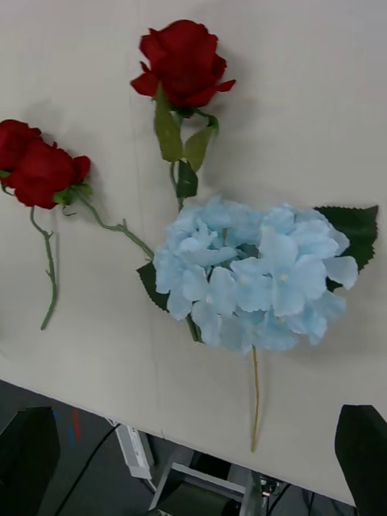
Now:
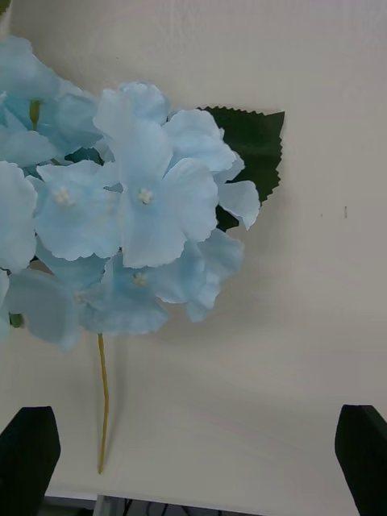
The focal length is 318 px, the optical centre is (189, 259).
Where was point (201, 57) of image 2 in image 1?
[316, 178]
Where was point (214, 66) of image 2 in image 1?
[325, 182]
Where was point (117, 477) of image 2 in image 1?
[264, 458]
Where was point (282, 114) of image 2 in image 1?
[376, 206]
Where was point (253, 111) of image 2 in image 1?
[354, 207]
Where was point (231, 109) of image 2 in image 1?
[338, 207]
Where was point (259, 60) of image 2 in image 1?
[356, 176]
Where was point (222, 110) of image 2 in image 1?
[332, 209]
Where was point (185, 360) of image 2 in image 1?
[313, 374]
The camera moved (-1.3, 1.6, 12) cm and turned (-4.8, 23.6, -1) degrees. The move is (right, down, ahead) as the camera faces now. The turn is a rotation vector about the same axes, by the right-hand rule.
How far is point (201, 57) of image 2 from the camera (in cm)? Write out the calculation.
Same point in image 1: (316, 178)
Lens distortion: small
Without the rotation = (316, 178) rotated by (4.8, -23.6, 1) degrees = (182, 157)
Parallax in y = 157 - 57 = 100 px
Pixels from centre = 157 - 259 = -102 px
Depth = (focal length × move down - pixels from centre × move ahead) / parallax = (318 × 1.6 - (-102) × 12) / 100 = (508.8 - (-1224)) / 100 = 1732.8 / 100 = 17.3 cm
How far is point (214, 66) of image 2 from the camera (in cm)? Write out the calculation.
Same point in image 1: (325, 182)
Lens distortion: small
Without the rotation = (325, 182) rotated by (4.8, -23.6, 1) degrees = (189, 162)
Parallax in y = 162 - 66 = 96 px
Pixels from centre = 162 - 259 = -97 px
Depth = (focal length × move down - pixels from centre × move ahead) / parallax = (318 × 1.6 - (-97) × 12) / 96 = (508.8 - (-1164)) / 96 = 1672.8 / 96 = 17.4 cm
